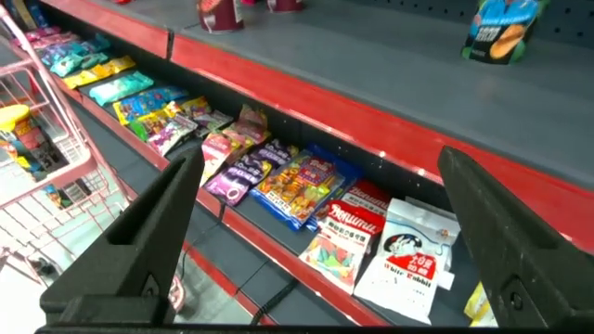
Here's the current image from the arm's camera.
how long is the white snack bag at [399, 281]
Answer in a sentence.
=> The overall length of the white snack bag at [399, 281] works out to 0.214 meters.
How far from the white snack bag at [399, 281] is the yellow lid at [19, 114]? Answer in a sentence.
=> The Euclidean distance from the yellow lid at [19, 114] to the white snack bag at [399, 281] measures 0.739 meters.
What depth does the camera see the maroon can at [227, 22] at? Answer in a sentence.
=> Looking through the camera, the maroon can at [227, 22] is about 0.446 meters away.
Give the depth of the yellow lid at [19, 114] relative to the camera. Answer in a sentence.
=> The distance between the lens and the yellow lid at [19, 114] is 0.523 meters.
